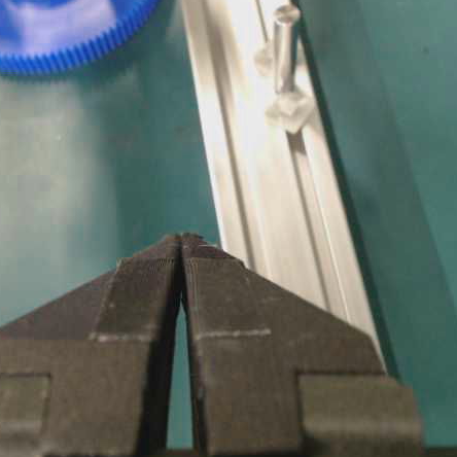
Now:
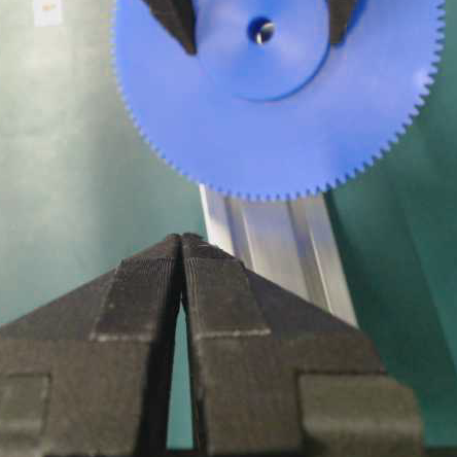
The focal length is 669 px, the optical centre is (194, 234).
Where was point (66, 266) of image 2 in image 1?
[72, 256]
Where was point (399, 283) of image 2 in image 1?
[416, 276]
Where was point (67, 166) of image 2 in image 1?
[72, 150]
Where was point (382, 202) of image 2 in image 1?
[398, 190]
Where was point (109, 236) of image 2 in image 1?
[116, 224]
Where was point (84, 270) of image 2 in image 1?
[91, 260]
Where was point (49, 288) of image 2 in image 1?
[55, 279]
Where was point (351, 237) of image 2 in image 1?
[366, 227]
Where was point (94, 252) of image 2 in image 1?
[100, 242]
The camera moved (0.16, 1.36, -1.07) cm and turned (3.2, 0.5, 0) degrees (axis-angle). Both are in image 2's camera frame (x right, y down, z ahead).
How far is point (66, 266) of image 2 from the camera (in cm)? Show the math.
Same point in image 1: (72, 256)
Lens distortion: small
Corrected for the turn = (72, 256) rotated by (-3.2, -0.5, 0) degrees = (66, 294)
Parallax in y = 294 − 266 = 28 px
Pixels from centre = 294 − 234 = 60 px
Depth = (focal length × move down − pixels from centre × move ahead) / parallax = (669 × 1.36 − 60 × (-1.07)) / 28 = (909.84 − (-64.2)) / 28 = 974.04 / 28 = 34.8 cm
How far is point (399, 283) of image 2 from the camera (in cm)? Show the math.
Same point in image 1: (416, 276)
Lens distortion: small
Corrected for the turn = (416, 276) rotated by (-3.2, -0.5, 0) degrees = (411, 314)
Parallax in y = 314 − 283 = 31 px
Pixels from centre = 314 − 234 = 80 px
Depth = (focal length × move down − pixels from centre × move ahead) / parallax = (669 × 1.36 − 80 × (-1.07)) / 31 = (909.84 − (-85.6)) / 31 = 995.44 / 31 = 32.1 cm
